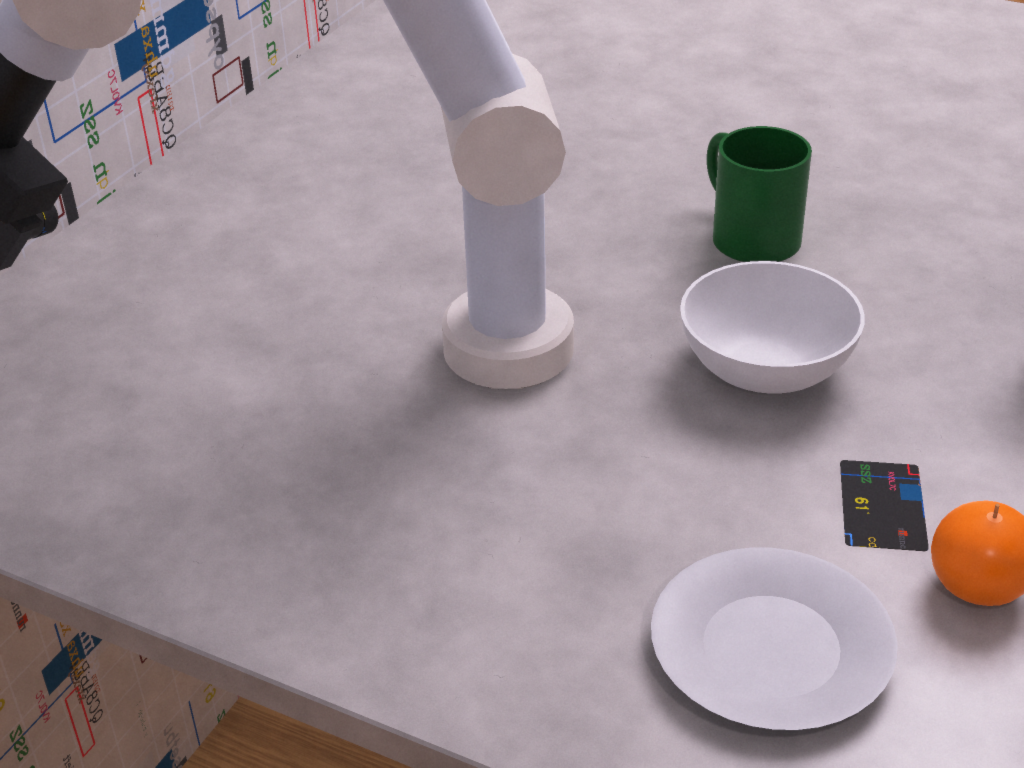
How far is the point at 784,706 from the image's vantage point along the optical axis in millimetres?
872

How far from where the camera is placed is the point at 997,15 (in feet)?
5.324

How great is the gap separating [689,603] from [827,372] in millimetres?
234

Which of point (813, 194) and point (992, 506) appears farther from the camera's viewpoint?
point (813, 194)

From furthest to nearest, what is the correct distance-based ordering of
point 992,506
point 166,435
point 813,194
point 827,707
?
1. point 813,194
2. point 166,435
3. point 992,506
4. point 827,707

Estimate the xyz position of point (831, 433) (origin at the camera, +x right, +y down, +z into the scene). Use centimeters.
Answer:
(23.0, 3.6, 108.0)

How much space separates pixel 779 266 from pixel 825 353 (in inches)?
3.10

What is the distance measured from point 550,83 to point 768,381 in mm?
562

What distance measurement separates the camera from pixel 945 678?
2.947ft

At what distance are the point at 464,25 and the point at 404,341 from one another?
0.297 meters

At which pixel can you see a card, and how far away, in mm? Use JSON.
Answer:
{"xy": [883, 505], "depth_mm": 1017}

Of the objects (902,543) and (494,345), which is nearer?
(902,543)

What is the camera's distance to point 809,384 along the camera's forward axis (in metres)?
1.085

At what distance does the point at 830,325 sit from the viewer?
1145mm

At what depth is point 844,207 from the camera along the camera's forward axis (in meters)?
1.321

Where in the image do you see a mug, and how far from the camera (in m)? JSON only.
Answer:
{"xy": [759, 197], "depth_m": 1.215}

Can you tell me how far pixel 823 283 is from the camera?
114.9cm

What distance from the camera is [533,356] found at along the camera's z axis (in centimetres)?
111.0

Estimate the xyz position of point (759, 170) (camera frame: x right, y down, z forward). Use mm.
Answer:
(199, -171, 1201)
